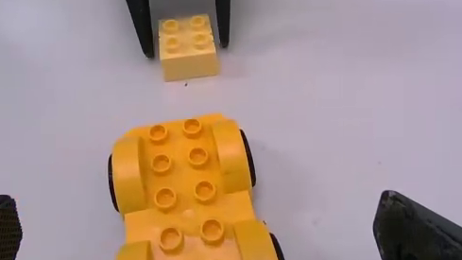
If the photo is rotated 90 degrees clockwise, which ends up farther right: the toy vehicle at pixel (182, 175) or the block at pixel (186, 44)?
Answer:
the block
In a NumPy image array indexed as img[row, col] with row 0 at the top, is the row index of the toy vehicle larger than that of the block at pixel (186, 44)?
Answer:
yes
